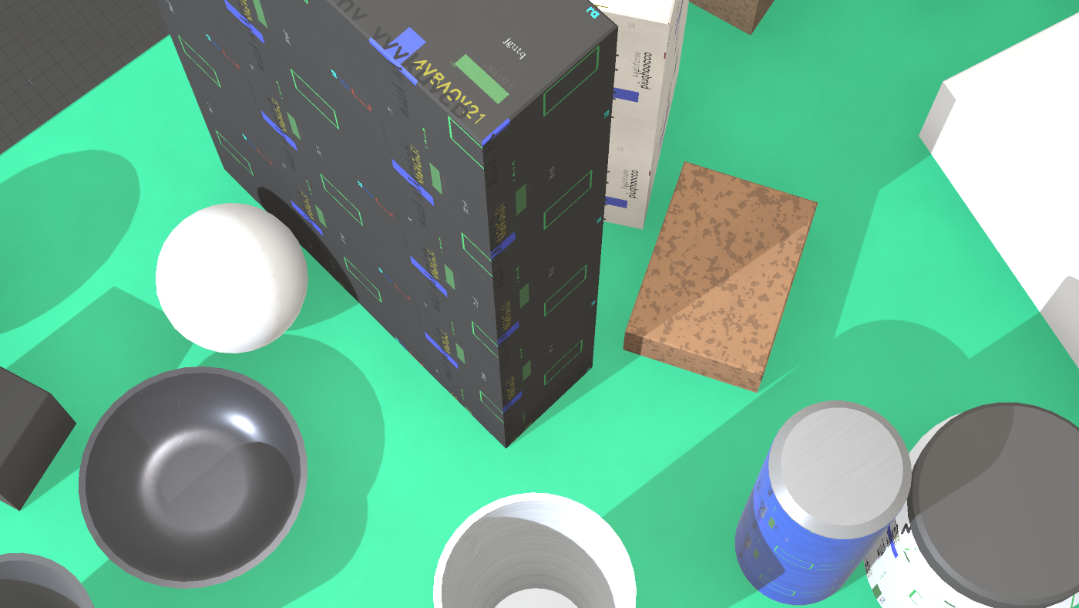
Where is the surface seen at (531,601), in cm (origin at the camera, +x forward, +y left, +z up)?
(76.5, 0.4, -12.9)

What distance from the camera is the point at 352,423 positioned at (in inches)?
31.40

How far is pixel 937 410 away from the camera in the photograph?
799 millimetres

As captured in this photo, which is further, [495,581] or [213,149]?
[213,149]

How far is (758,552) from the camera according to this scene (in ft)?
2.365

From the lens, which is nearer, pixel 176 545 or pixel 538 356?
pixel 538 356

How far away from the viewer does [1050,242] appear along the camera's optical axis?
0.771 meters

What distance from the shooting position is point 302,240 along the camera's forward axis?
81.5cm

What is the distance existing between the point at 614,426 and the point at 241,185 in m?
0.211

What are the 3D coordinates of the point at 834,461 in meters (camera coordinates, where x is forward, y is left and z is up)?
(0.652, -0.109, -0.058)

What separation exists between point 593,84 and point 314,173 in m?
0.193

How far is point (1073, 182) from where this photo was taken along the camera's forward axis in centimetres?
77.6

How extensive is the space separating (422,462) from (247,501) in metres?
0.079

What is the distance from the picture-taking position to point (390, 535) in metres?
0.779

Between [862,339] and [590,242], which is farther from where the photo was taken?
[862,339]

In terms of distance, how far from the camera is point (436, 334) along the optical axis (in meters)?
0.733

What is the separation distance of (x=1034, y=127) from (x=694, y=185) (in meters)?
0.153

